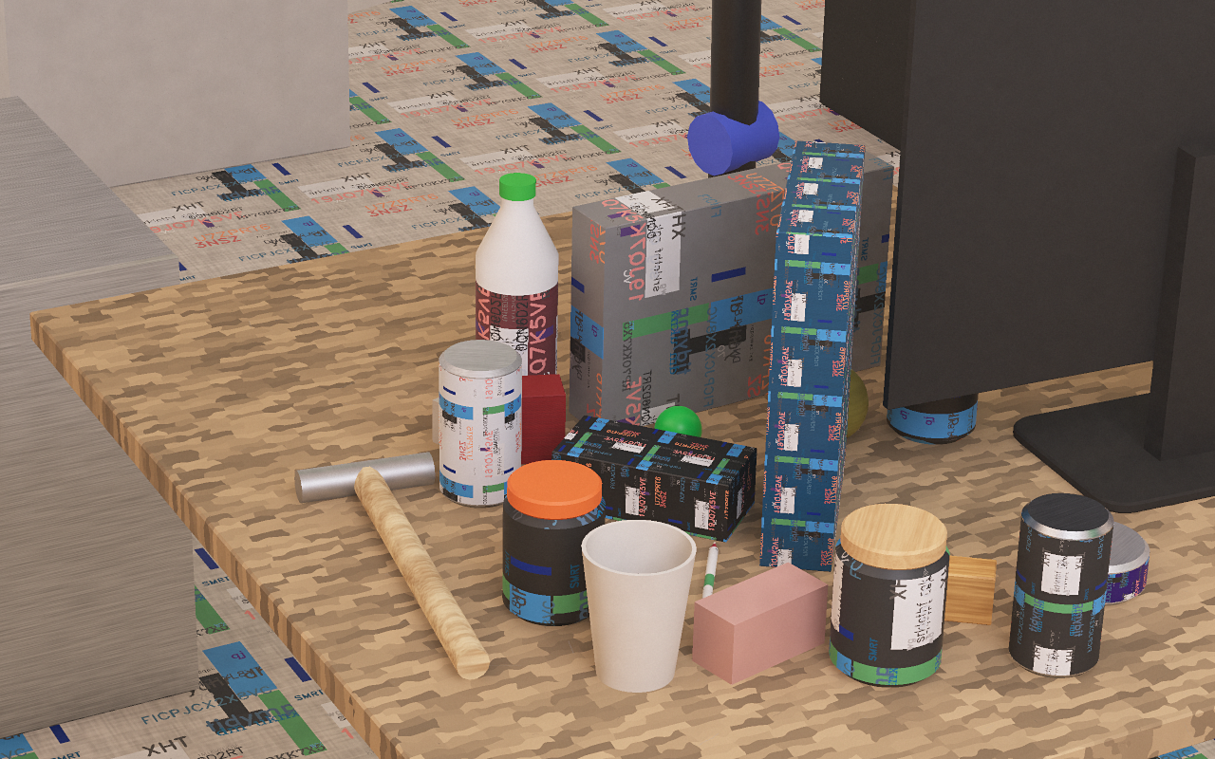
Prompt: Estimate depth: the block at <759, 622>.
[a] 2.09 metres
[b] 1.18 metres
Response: [a] 2.09 metres

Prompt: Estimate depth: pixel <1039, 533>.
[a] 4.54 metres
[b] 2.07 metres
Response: [b] 2.07 metres

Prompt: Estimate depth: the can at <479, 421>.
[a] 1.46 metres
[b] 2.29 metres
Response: [b] 2.29 metres

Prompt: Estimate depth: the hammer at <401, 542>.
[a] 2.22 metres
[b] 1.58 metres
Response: [a] 2.22 metres

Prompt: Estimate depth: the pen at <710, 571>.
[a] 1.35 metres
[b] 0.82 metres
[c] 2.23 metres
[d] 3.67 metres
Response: [c] 2.23 metres

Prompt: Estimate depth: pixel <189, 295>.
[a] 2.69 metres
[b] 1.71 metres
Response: [a] 2.69 metres

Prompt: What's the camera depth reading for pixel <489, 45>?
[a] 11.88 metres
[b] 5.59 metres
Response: [b] 5.59 metres

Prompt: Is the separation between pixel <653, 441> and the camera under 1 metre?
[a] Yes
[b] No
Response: [b] No

